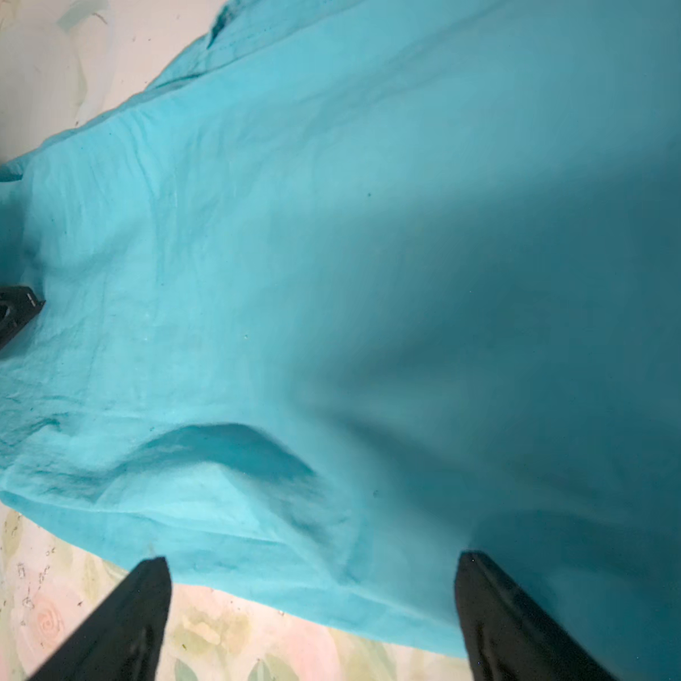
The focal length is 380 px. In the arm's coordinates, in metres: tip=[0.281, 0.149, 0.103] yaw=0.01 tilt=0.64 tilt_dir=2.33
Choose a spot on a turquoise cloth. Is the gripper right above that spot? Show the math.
Turquoise cloth: at (431, 268)
Where the gripper would land: (366, 495)
Error right in the image: about 0.023 m
Error up in the image: about 0.077 m
Image right, in the arm's axes = (cos(yaw), sin(yaw)) = (cos(0.01), sin(0.01)) = (1.000, 0.010)
Image up, in the arm's axes = (-sin(yaw), cos(yaw)) = (-0.010, 1.000)
Move = error right * image right + error up * image up = 0.023 * (1.000, 0.010) + 0.077 * (-0.010, 1.000) = (0.022, 0.077) m
New position = tip + move = (0.281, 0.149) + (0.022, 0.077) = (0.303, 0.226) m
Distance to move = sqrt(0.022^2 + 0.077^2) = 0.080 m
Lined up (within 0.02 m)? 0.080 >= 0.02, so no
